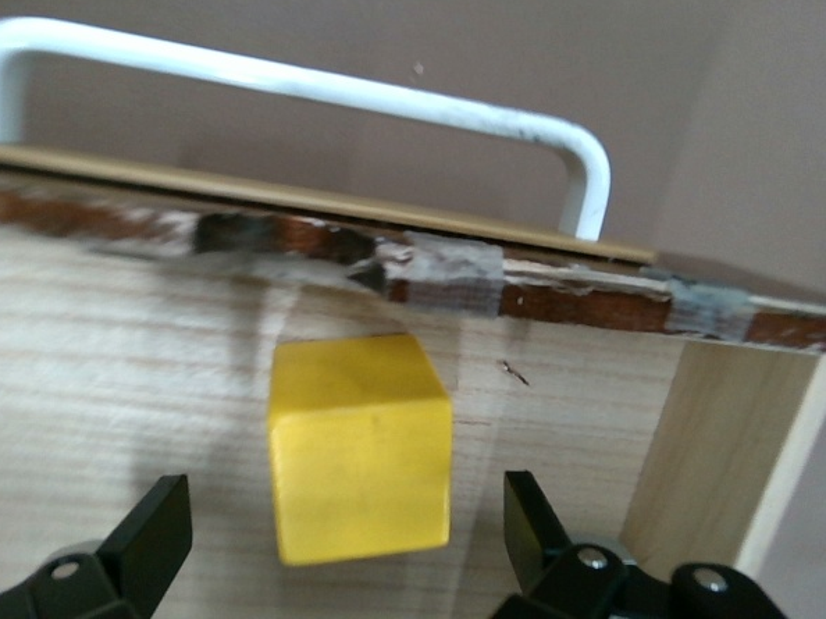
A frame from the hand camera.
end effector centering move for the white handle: 0.5 in to the left / 4.4 in up.
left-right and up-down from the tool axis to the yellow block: 0.2 in to the right / 1.0 in up.
